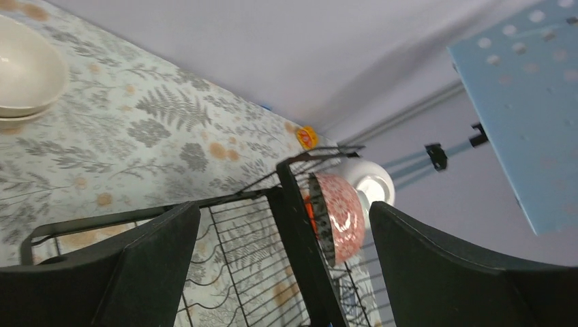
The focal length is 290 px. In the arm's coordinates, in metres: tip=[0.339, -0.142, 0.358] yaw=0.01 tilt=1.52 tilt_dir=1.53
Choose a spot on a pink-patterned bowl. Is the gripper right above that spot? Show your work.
Pink-patterned bowl: at (338, 210)
Going straight down, the gripper lands at: (77, 301)
Error right in the image ≈ 0.138 m
Error up in the image ≈ 0.071 m
Image right, in the arm's axes = (cos(yaw), sin(yaw)) = (cos(0.01), sin(0.01)) = (1.000, 0.010)
Image up, in the arm's axes = (-sin(yaw), cos(yaw)) = (-0.010, 1.000)
Move = error right * image right + error up * image up = 0.138 * (1.000, 0.010) + 0.071 * (-0.010, 1.000) = (0.137, 0.072) m
New position = tip + move = (0.339, -0.142) + (0.137, 0.072) = (0.476, -0.070) m
Distance to move = sqrt(0.137^2 + 0.072^2) = 0.155 m
Lined up (within 0.02 m)? 0.155 >= 0.02, so no
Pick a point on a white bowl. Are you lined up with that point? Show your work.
White bowl: at (33, 64)
Going straight down, the gripper lands at: (77, 301)
Error right in the image ≈ -0.156 m
Error up in the image ≈ 0.225 m
Image right, in the arm's axes = (cos(yaw), sin(yaw)) = (cos(0.01), sin(0.01)) = (1.000, 0.010)
Image up, in the arm's axes = (-sin(yaw), cos(yaw)) = (-0.010, 1.000)
Move = error right * image right + error up * image up = -0.156 * (1.000, 0.010) + 0.225 * (-0.010, 1.000) = (-0.158, 0.223) m
New position = tip + move = (0.339, -0.142) + (-0.158, 0.223) = (0.181, 0.081) m
Distance to move = sqrt((-0.158)^2 + 0.223^2) = 0.273 m
Lined up (within 0.02 m)? 0.273 >= 0.02, so no
